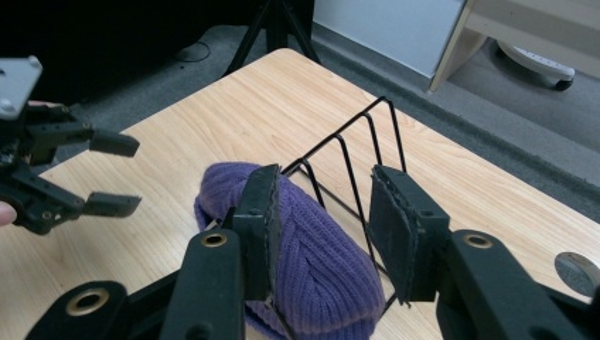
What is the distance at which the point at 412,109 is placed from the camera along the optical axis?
1374 mm

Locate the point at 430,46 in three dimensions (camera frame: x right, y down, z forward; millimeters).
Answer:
(570, -536, 1327)

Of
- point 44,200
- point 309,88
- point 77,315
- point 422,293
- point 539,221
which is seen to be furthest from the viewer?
point 309,88

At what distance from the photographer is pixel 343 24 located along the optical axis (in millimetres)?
1576

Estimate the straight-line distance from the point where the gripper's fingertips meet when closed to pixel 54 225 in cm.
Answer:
22.7

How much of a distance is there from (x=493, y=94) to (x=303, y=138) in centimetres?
138.7

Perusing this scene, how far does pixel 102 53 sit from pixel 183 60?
16.27 inches

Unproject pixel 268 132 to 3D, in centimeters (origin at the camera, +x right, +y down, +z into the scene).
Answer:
(-4.6, -5.4, 45.2)

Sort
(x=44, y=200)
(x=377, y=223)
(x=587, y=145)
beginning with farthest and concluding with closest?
1. (x=587, y=145)
2. (x=44, y=200)
3. (x=377, y=223)

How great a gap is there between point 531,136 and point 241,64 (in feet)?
4.299

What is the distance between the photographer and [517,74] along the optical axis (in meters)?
1.546

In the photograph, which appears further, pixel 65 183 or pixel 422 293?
pixel 65 183

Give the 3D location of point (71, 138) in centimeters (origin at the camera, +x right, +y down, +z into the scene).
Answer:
(-20.1, -2.8, 26.9)

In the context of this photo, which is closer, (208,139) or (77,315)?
(77,315)

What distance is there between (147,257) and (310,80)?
36.7cm

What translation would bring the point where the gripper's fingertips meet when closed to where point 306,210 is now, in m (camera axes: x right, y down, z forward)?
(-0.005, 0.017, 0.064)

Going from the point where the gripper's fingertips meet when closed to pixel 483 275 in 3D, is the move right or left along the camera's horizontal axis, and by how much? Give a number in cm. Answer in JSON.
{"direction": "right", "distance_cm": 2.5}

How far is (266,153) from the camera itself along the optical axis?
0.426 meters

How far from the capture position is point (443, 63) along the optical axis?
1.335 meters

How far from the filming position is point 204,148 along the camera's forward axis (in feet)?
1.420

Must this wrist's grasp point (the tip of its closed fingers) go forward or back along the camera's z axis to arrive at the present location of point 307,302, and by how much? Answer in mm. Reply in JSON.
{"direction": "forward", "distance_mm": 74}

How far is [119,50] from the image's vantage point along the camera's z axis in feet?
4.427

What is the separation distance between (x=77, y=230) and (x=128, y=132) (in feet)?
0.517

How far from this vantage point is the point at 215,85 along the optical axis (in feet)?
1.694

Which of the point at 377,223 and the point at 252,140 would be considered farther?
the point at 252,140

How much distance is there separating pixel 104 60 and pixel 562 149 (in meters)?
1.958

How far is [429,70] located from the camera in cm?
139.7
